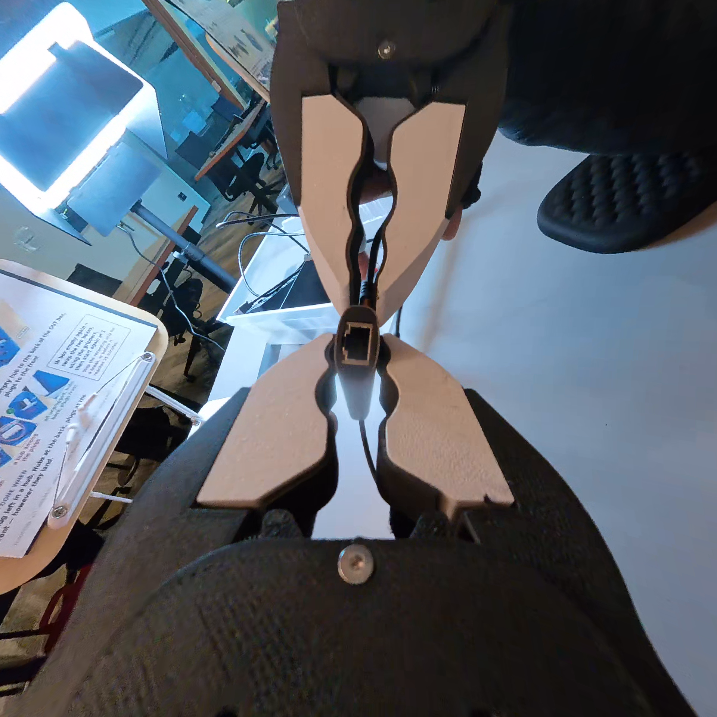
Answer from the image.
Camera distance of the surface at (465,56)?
Maybe 11.3 cm.
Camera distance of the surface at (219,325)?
Maybe 246.0 cm.
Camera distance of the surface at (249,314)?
Maybe 43.1 cm.
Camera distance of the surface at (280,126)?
Maybe 12.5 cm.
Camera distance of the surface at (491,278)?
Maybe 34.3 cm.
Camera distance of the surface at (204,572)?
Maybe 4.9 cm.
